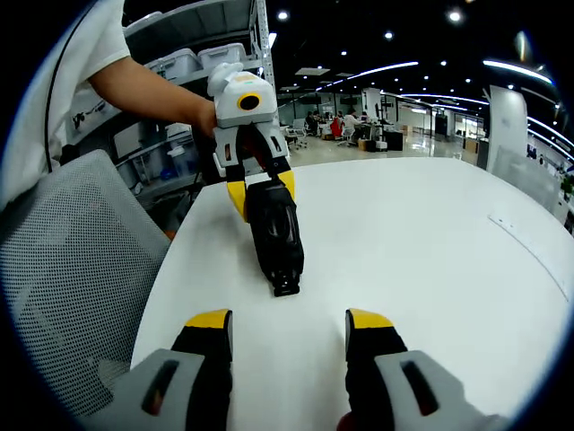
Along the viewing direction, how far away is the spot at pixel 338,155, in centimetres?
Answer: It's roughly 362.5 centimetres from the lens.
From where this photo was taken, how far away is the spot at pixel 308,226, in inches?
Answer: 10.4 inches or so.
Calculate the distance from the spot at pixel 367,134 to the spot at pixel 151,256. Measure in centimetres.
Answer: ~474.6 centimetres
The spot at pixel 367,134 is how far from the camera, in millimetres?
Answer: Depth: 3937 millimetres.
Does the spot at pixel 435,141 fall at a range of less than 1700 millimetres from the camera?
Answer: no
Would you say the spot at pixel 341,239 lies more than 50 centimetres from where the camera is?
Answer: no
